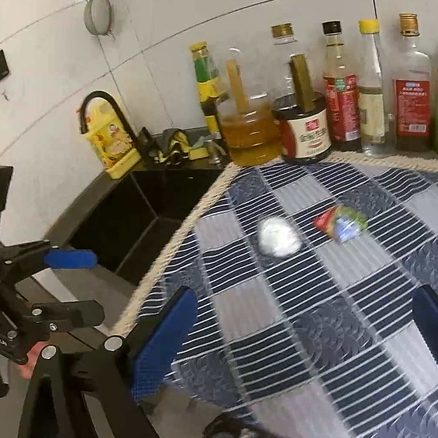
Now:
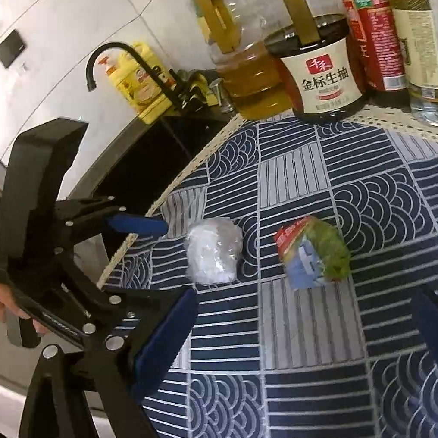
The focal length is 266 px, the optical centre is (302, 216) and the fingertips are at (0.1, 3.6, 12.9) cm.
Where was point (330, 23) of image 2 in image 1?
[317, 99]
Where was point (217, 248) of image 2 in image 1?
[290, 229]
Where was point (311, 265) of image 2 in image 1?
[349, 225]
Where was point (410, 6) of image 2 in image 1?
[371, 92]
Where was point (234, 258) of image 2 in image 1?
[299, 237]
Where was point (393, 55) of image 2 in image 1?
[353, 119]
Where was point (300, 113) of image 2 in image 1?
[291, 158]
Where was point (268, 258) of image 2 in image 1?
[313, 236]
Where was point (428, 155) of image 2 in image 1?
[381, 172]
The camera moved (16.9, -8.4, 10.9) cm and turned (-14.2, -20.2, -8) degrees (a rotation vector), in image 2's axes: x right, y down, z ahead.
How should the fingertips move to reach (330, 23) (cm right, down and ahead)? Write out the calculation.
Match in image 1: (317, 99)
Lens distortion: noticeable, but triangulation still works here
With the camera's turn undone = (317, 99) rotated by (14.2, 20.2, 8) degrees = (457, 0)
Shift in x = 457 - 330 = 127 px
Pixels from centre = 457 - 302 = 155 px
Depth = (focal length * move right - pixels from centre * move ahead) / shift = (266 * 16.9 - 155 * 10.9) / 127 = (4495.4 - 1689.5) / 127 = 2805.9 / 127 = 22.1 cm
Right of the camera ~ 3.0 cm
Down from the camera ~ -19.9 cm
Offset = (right, down, depth) - fingertips = (3.0, -19.9, 22.1) - (0.1, 3.6, 12.9) = (2.9, -23.5, 9.2) cm
Between the fingers? no
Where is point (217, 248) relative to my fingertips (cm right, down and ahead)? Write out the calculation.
Match in image 1: (290, 229)
Lens distortion: small
With the camera's turn undone = (290, 229) rotated by (14.2, 20.2, 8) degrees = (390, 166)
Shift in x = 390 - 217 = 173 px
Pixels from centre = 390 - 302 = 88 px
Depth = (focal length * move right - pixels from centre * move ahead) / shift = (266 * 16.9 - 88 * 10.9) / 173 = (4495.4 - 959.2) / 173 = 3536.2 / 173 = 20.4 cm
Right of the camera ~ -6.8 cm
Down from the camera ~ 2.6 cm
Offset = (right, down, depth) - fingertips = (-6.8, 2.6, 20.4) - (0.1, 3.6, 12.9) = (-6.9, -1.0, 7.5) cm
Between the fingers? no
